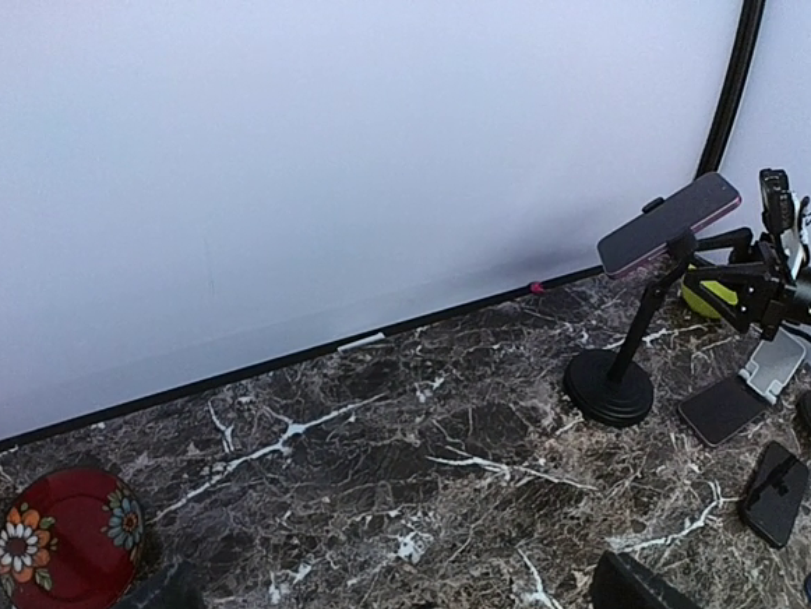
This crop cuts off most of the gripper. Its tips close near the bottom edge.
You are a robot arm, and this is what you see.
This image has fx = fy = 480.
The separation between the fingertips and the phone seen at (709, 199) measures 16.4 in.
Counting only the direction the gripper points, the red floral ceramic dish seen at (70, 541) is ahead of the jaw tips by 6.7 in.
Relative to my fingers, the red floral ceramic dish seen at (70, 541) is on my left.
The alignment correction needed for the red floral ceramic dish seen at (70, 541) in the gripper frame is 11.3 in to the left and 8.5 in down.
